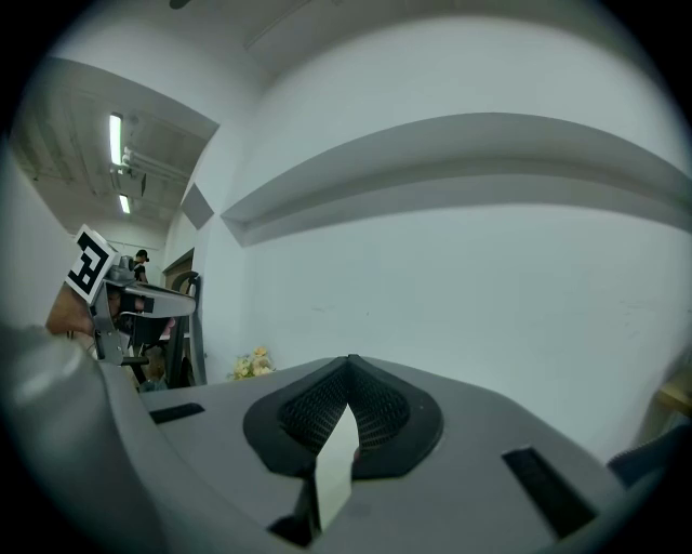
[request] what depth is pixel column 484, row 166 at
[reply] 31.8 cm.
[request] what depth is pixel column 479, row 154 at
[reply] 31.1 cm.
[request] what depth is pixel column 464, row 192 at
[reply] 34.8 cm.
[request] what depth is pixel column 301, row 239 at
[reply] 60.0 cm.
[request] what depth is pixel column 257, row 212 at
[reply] 71.0 cm.
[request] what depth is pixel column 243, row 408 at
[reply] 4.2 cm.
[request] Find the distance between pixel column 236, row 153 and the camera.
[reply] 71.6 cm.
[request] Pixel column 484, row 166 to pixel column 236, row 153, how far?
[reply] 118.7 cm.
